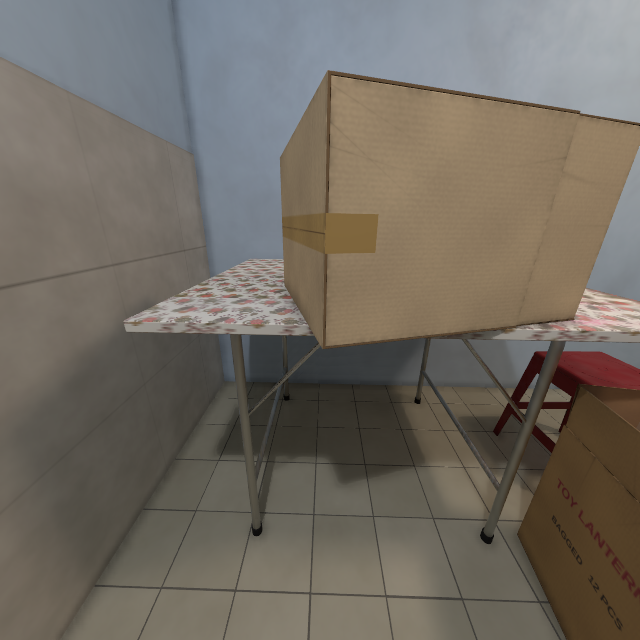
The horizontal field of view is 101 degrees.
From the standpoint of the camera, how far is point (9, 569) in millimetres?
509

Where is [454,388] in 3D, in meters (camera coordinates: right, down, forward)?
(0.804, 0.409, 1.560)

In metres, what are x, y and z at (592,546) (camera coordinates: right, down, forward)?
(0.598, 0.497, 0.573)

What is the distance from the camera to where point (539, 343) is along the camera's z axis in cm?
146.4

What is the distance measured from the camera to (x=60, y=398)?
1.972 ft

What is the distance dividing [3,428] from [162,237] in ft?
2.276

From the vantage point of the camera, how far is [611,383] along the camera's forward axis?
32.95 inches

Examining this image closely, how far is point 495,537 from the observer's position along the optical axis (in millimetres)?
822

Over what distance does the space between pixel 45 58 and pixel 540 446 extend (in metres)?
2.022

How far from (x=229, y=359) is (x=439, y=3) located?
182.3 cm

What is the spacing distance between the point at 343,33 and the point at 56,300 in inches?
53.02

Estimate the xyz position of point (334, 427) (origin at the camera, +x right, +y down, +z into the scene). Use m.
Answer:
(0.070, 0.516, 1.253)

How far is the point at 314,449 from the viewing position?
3.708 ft

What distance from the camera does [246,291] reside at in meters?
0.685

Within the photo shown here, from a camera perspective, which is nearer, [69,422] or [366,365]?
[69,422]

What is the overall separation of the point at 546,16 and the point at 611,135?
1151 mm

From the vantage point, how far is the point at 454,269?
0.391 metres

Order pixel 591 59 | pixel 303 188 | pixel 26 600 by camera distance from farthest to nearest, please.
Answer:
pixel 591 59
pixel 26 600
pixel 303 188

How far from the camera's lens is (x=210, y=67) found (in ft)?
3.499

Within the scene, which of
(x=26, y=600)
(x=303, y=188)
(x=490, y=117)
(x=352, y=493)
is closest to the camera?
(x=490, y=117)

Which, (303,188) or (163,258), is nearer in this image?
(303,188)

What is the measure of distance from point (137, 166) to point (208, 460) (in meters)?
1.100

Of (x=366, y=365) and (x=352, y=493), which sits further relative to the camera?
(x=366, y=365)
